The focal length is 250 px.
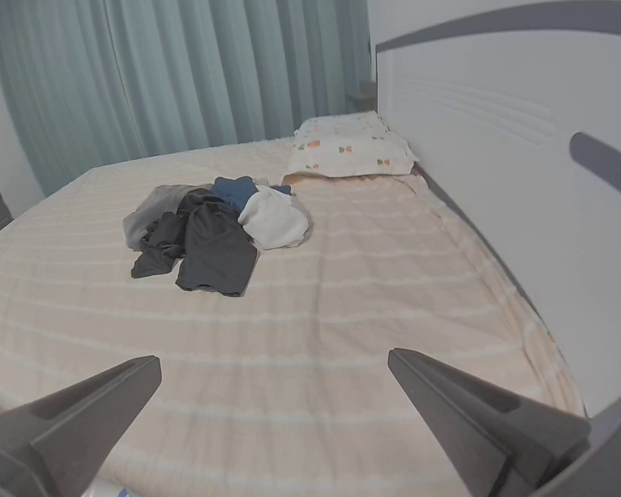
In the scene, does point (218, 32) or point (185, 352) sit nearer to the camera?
point (185, 352)

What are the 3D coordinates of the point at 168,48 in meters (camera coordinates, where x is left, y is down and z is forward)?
(0.882, -1.306, 1.173)

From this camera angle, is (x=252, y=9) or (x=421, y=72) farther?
(x=252, y=9)

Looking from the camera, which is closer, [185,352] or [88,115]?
[185,352]

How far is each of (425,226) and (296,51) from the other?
1392 mm

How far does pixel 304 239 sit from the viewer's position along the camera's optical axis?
564 millimetres

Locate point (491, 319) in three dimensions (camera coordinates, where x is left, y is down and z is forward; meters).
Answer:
(-0.299, 0.117, 0.372)

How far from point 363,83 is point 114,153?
197.4cm

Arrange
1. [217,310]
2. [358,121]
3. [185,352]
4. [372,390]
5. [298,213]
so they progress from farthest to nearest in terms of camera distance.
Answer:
[358,121] > [298,213] > [217,310] > [185,352] > [372,390]

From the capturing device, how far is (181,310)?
413 millimetres

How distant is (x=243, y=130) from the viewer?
157.1 cm

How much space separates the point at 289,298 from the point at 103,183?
127.8 centimetres

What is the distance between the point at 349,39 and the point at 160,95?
1.32 metres

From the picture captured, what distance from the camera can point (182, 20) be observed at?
3.535ft

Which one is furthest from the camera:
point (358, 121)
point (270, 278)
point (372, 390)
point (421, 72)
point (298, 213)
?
point (358, 121)

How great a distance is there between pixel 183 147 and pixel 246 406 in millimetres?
1835

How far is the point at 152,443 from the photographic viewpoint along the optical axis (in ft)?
0.77

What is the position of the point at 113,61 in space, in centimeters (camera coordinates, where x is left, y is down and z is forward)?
(134.9, -133.2, 115.8)

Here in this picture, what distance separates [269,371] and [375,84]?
1462mm

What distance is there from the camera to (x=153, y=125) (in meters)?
1.49

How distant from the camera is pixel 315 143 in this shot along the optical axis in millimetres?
815

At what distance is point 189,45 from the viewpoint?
1.19 meters

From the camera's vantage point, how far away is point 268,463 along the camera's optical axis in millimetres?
235
